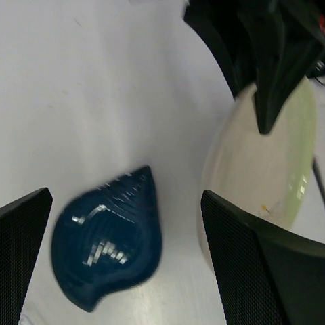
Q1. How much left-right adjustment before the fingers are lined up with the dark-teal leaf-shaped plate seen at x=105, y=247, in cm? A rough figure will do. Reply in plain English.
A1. Lining my fingers up with the dark-teal leaf-shaped plate seen at x=105, y=247 takes a sideways move of 4 cm left.

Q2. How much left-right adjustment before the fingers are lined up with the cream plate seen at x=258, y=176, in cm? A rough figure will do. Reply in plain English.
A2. Lining my fingers up with the cream plate seen at x=258, y=176 takes a sideways move of 11 cm right.

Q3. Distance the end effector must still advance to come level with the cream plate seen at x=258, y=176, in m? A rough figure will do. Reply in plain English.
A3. The cream plate seen at x=258, y=176 lies ahead of the gripper tips, along the gripper axis, by 0.06 m.

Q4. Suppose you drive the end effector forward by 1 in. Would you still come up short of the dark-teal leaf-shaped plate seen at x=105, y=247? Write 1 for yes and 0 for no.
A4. 1

